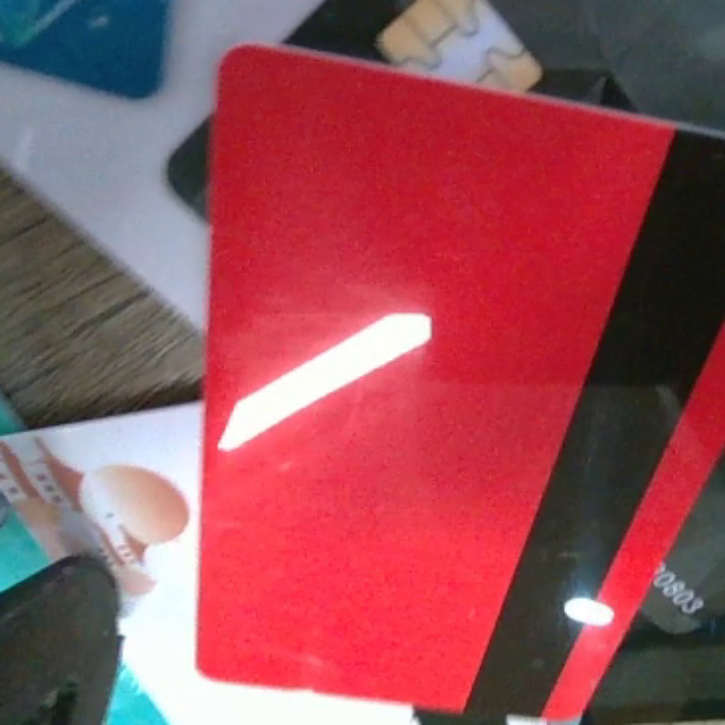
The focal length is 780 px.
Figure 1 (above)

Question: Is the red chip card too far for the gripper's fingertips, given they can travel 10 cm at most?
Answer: No.

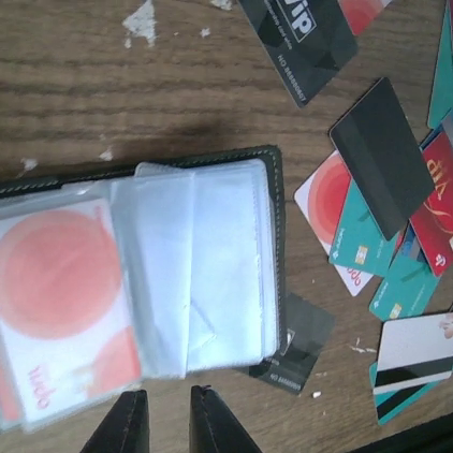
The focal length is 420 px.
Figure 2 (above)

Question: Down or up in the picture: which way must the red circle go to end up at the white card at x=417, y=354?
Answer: Down.

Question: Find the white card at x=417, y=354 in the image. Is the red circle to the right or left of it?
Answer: Left.

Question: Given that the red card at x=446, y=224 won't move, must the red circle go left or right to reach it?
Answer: Right.

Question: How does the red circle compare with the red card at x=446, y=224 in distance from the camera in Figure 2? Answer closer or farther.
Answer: Closer.

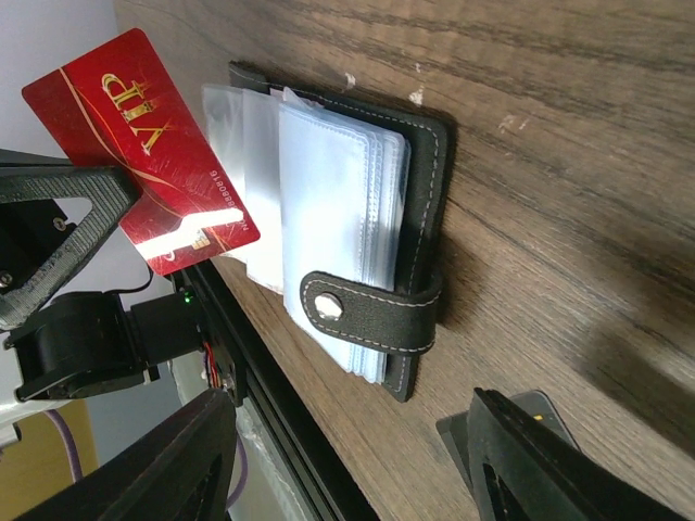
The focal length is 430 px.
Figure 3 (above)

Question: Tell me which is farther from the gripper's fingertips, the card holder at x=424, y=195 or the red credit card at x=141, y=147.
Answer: The red credit card.

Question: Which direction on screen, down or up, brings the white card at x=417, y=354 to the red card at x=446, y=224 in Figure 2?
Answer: Up.

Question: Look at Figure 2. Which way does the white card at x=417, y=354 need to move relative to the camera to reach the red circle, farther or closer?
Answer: Closer.

